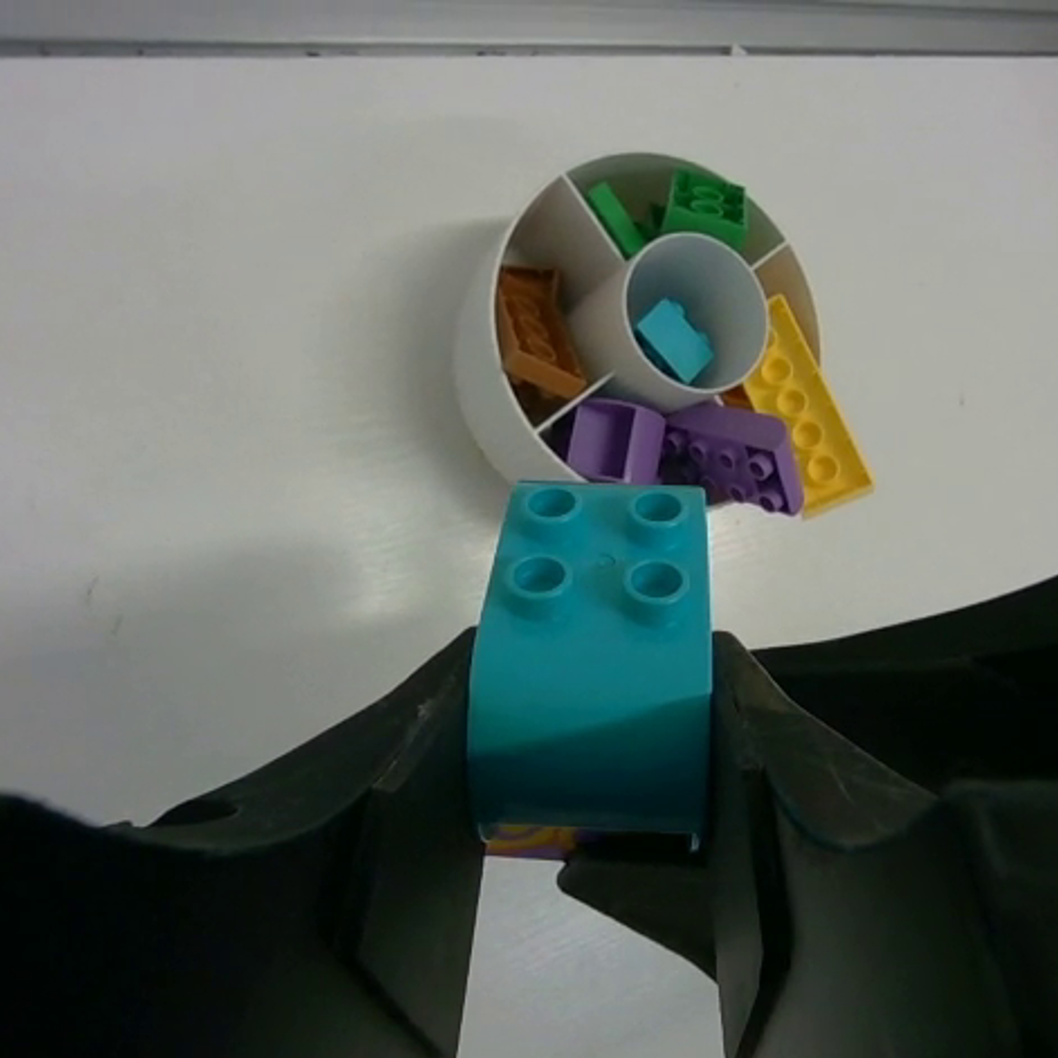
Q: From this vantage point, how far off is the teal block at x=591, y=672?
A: 11.5 centimeters
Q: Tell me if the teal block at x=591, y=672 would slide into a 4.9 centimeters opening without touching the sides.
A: yes
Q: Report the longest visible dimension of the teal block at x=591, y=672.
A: 5.2 centimeters
